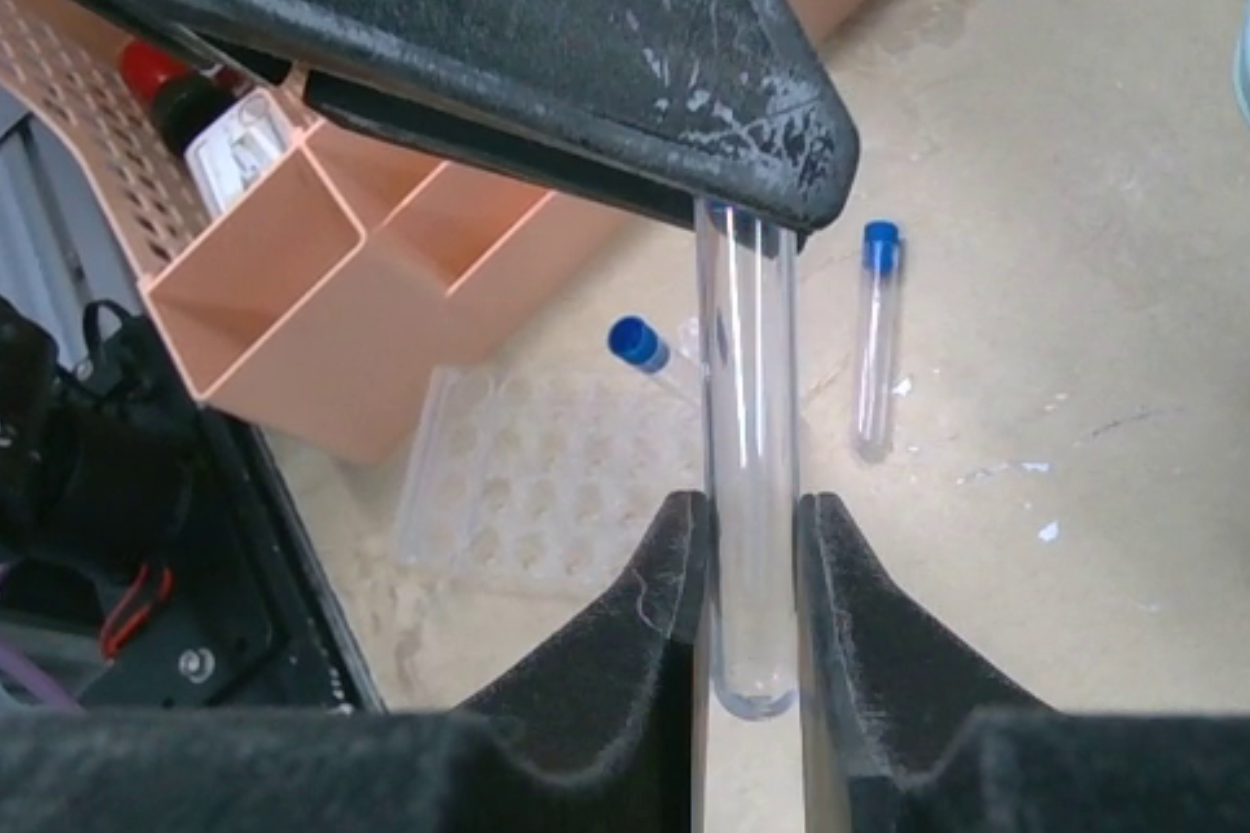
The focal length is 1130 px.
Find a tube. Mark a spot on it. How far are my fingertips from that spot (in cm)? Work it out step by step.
Where the fingertips would meet: pixel (756, 513), depth ≈ 15.0 cm
Tube: pixel (744, 249), depth ≈ 15.0 cm
Forward = object depth - fingertip depth = 15.0 - 15.0 = 0.0 cm
Right of the fingertips ≈ -0.2 cm
Down from the fingertips ≈ -3.5 cm
Straight-line distance = √(forward² + right² + down²) = √(0.0² + (-0.2)² + (-3.5)²) = 3.5 cm
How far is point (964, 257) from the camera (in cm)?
39.9
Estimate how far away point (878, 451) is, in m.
0.39
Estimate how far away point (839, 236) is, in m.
0.42
